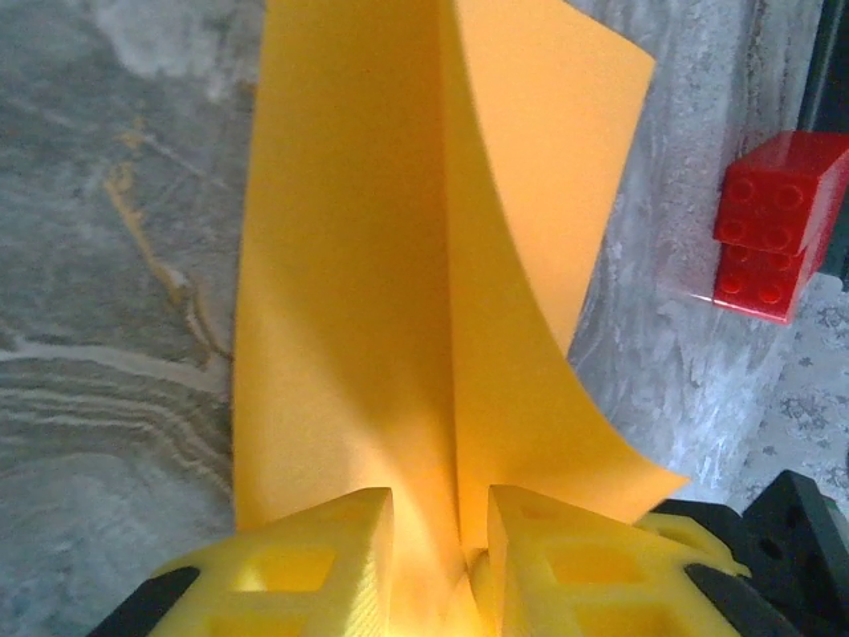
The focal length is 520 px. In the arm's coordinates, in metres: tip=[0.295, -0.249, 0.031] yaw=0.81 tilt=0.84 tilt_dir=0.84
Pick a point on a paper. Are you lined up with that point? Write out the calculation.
Paper: pixel (402, 365)
Spot straight below the gripper: (382, 477)
Offset right in the picture ≈ 0.006 m
Offset up in the picture ≈ 0.022 m
Picture right, in the arm's axes = (cos(yaw), sin(yaw)) = (cos(0.81), sin(0.81)) = (0.689, 0.724)
Picture up, in the arm's axes = (-sin(yaw), cos(yaw)) = (-0.724, 0.689)
Move = offset right × picture right + offset up × picture up = 0.006 × (0.689, 0.724) + 0.022 × (-0.724, 0.689) = (-0.012, 0.020) m
Goal = tip + move = (0.295, -0.249) + (-0.012, 0.020) = (0.283, -0.229) m
Distance to move = √((-0.012)² + 0.020²) = 0.023 m
Lined up (within 0.02 m)? 0.023 ≥ 0.02, so no
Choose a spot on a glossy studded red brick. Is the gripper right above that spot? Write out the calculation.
Glossy studded red brick: pixel (783, 189)
Spot straight below the gripper: (382, 477)
Offset right in the picture ≈ 0.182 m
Offset up in the picture ≈ 0.034 m
Picture right, in the arm's axes = (cos(yaw), sin(yaw)) = (cos(0.81), sin(0.81)) = (0.689, 0.724)
Picture up, in the arm's axes = (-sin(yaw), cos(yaw)) = (-0.724, 0.689)
Move = offset right × picture right + offset up × picture up = 0.182 × (0.689, 0.724) + 0.034 × (-0.724, 0.689) = (0.101, 0.155) m
Goal = tip + move = (0.295, -0.249) + (0.101, 0.155) = (0.396, -0.094) m
Distance to move = √(0.101² + 0.155²) = 0.185 m
Lined up (within 0.02 m)? 0.185 ≥ 0.02, so no
